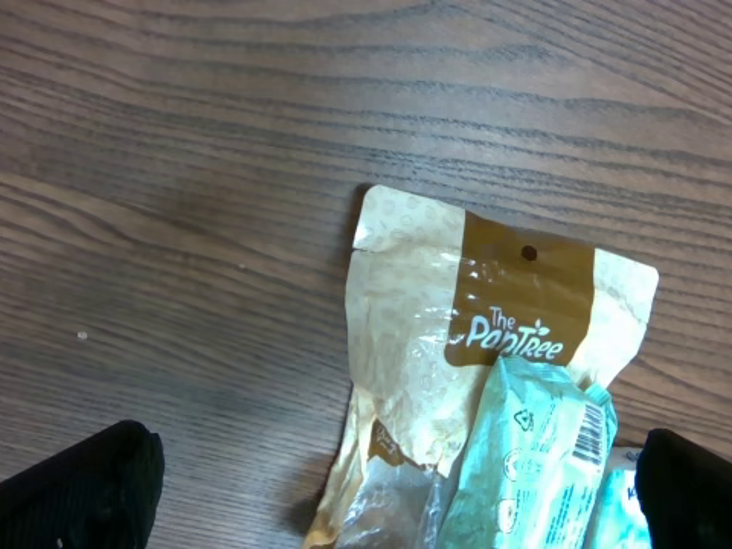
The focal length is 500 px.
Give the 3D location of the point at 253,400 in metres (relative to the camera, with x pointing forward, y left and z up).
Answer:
(0.236, 0.052, -0.059)

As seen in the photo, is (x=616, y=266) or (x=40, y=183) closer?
(x=40, y=183)

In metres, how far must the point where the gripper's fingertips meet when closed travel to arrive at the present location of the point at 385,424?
0.114

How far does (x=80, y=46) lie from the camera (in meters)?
0.199

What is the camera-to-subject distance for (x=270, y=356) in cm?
23.2

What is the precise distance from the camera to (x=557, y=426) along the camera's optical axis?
201mm

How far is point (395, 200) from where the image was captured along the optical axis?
20.1 cm

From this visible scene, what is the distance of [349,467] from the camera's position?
24.0 centimetres

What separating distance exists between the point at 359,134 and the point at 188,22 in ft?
0.262

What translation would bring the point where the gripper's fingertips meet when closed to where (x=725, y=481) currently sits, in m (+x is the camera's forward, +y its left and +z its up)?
(-0.026, -0.048, 0.004)

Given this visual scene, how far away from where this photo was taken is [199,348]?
0.228 m

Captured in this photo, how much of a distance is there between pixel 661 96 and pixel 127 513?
25.4 cm

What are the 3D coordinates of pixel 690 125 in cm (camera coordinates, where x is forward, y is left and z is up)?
(22.3, -15.3, 7.0)

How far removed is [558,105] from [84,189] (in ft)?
0.678

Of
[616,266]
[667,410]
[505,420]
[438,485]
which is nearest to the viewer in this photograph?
[505,420]

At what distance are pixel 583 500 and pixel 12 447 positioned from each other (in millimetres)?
256

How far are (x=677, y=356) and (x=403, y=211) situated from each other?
17.0cm

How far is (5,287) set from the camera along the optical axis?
0.217m

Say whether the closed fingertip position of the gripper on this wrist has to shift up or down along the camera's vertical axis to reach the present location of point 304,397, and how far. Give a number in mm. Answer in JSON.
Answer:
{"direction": "down", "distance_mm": 24}

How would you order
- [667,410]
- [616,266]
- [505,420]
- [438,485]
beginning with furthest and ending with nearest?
1. [667,410]
2. [616,266]
3. [438,485]
4. [505,420]

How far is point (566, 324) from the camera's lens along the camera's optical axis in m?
0.212

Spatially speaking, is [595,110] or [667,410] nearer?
[595,110]

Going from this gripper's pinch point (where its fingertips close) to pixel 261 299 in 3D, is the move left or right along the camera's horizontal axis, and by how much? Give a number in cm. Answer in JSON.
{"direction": "left", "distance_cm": 5.1}

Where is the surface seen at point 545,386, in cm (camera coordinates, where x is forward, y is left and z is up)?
(20.2, -7.5, -4.7)

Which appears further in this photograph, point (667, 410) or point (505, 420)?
point (667, 410)

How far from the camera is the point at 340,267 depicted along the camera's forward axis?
225 millimetres

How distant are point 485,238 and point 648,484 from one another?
129 millimetres
